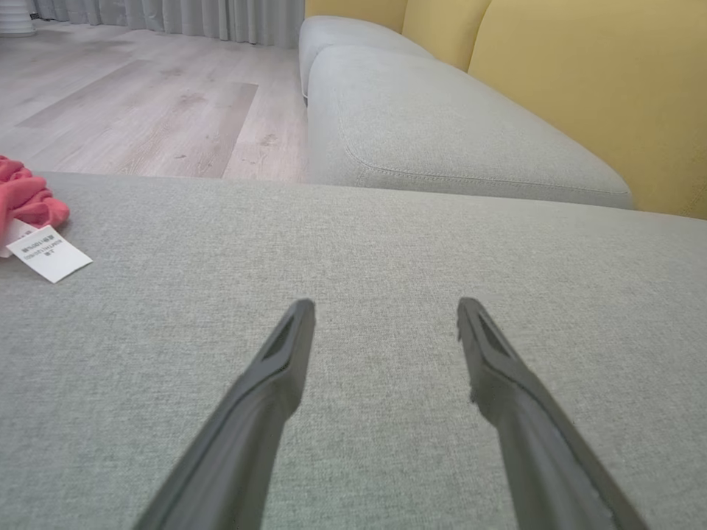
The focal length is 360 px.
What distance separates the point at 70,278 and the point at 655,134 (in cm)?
86.8

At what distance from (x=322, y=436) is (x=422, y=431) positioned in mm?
44

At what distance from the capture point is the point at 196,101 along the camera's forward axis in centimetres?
171.7

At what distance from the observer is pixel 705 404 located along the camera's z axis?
0.18 meters

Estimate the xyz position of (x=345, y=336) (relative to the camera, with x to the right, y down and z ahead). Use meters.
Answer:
(-0.004, 0.039, 0.196)

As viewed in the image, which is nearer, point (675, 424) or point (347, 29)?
point (675, 424)

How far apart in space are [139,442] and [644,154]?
0.86 m

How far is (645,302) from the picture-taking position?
0.807ft

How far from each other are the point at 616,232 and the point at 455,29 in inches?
60.28

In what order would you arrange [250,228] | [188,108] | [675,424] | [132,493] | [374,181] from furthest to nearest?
[188,108], [374,181], [250,228], [675,424], [132,493]

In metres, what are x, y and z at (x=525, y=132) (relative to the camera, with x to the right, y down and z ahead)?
(0.331, -0.255, 0.673)

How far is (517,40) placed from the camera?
1.10m

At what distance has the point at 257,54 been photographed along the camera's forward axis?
2.79m

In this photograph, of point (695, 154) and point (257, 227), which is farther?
point (695, 154)

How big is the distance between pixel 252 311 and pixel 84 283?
0.10 m

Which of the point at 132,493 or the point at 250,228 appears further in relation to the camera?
the point at 250,228

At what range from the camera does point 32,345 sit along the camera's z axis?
0.17 metres

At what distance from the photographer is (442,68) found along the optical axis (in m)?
1.19

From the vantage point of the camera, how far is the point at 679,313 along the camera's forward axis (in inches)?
9.46

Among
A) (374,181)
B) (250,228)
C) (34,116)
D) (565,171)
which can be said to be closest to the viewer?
(250,228)

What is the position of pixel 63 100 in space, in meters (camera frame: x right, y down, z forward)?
(-1.167, -0.665, 1.528)

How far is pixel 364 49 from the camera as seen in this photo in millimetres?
1244

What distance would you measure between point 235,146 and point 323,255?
1256 mm
